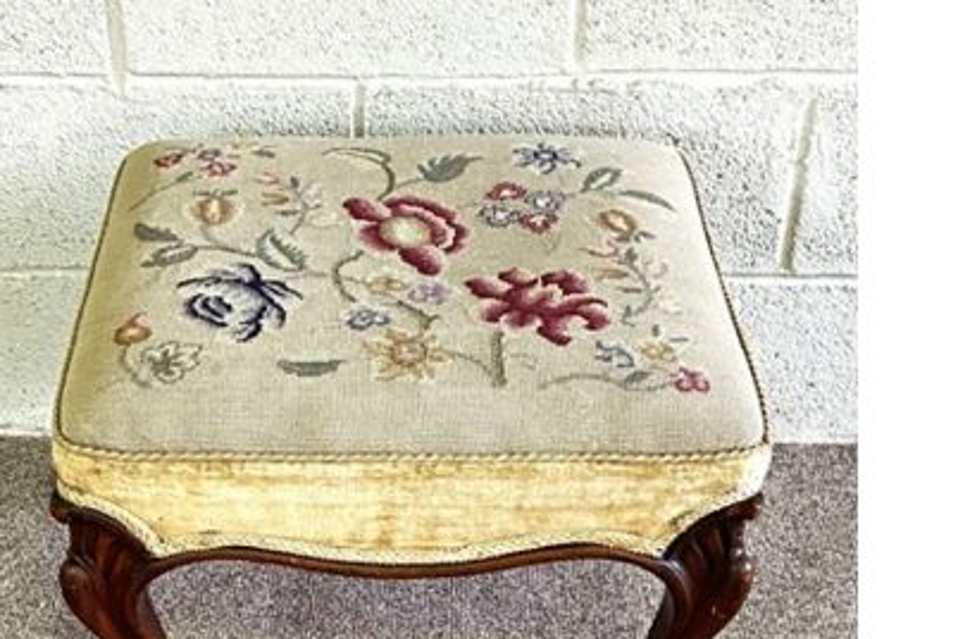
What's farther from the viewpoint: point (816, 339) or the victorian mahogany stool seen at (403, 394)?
point (816, 339)
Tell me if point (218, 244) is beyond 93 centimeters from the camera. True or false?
true
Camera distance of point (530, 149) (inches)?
79.1 inches
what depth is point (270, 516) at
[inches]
70.4 inches
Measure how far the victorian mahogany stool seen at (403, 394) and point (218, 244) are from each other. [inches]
9.1 inches
